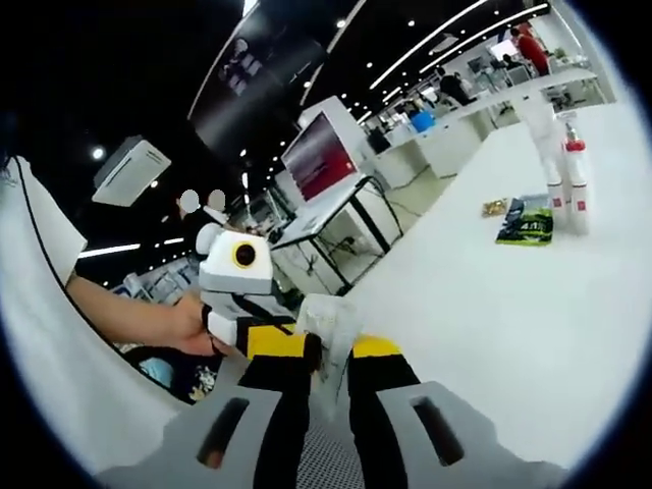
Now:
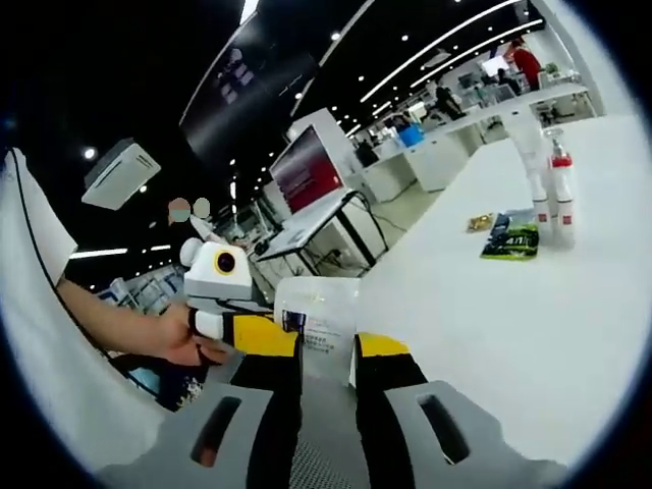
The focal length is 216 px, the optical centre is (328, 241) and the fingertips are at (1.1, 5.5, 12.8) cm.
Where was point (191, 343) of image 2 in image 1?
[204, 335]
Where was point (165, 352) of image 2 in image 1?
[178, 343]
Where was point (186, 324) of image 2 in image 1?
[200, 318]
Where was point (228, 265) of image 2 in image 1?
[248, 258]
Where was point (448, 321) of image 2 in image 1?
[463, 308]
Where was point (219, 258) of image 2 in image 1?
[238, 250]
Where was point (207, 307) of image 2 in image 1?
[220, 306]
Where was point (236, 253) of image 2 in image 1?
[257, 244]
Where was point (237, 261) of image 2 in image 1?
[258, 253]
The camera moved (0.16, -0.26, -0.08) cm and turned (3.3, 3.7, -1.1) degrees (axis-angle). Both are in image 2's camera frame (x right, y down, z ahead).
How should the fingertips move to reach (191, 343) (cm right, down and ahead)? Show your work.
Match in image 1: (204, 335)
Lens distortion: too large to triangulate
Depth ≈ 19.9 cm
Right of the camera ≈ -16.5 cm
Down from the camera ≈ 12.4 cm
Offset = (right, down, depth) - fingertips = (-16.5, 12.4, 19.9) - (1.1, 5.5, 12.8) = (-17.6, 6.9, 7.1) cm
Is that point where the fingertips would close? no
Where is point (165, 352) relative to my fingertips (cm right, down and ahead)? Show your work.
Match in image 1: (178, 343)
Lens distortion: too large to triangulate
Depth ≈ 18.6 cm
Right of the camera ≈ -20.5 cm
Down from the camera ≈ 14.1 cm
Offset = (right, down, depth) - fingertips = (-20.5, 14.1, 18.6) - (1.1, 5.5, 12.8) = (-21.6, 8.6, 5.8) cm
Is that point where the fingertips would close? no
